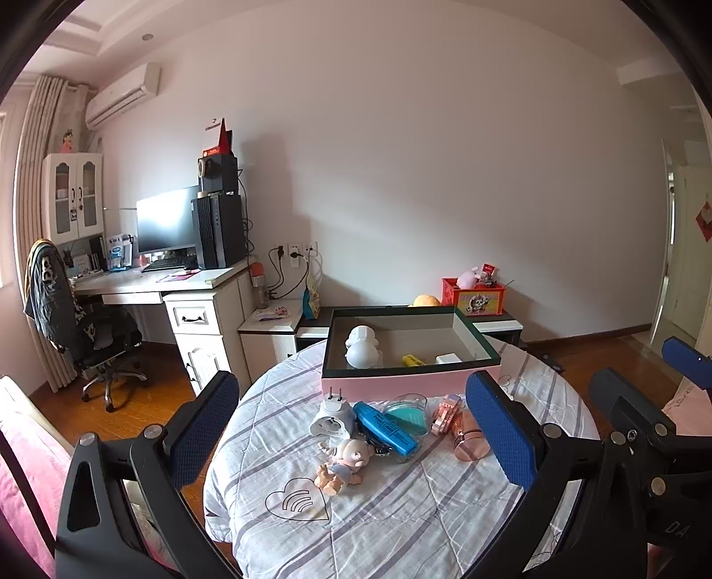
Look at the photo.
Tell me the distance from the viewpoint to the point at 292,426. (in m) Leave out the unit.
0.33
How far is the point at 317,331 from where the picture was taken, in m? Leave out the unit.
1.30
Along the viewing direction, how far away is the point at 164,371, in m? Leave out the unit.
1.54
